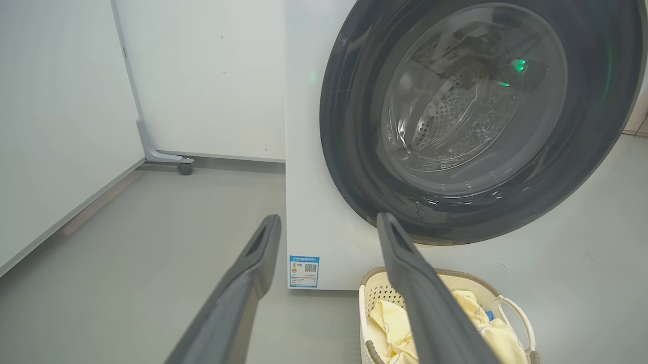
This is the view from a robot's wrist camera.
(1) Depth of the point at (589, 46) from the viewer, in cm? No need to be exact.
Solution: It's about 31cm away.
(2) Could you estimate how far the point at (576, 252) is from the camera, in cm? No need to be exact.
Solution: I'd estimate 77cm.
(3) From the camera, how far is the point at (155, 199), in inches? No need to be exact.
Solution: Around 34in.
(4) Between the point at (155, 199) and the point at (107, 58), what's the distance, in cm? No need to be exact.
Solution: They're about 47cm apart.
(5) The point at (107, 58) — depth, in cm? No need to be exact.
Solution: I'd estimate 75cm.
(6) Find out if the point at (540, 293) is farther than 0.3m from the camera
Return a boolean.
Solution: true
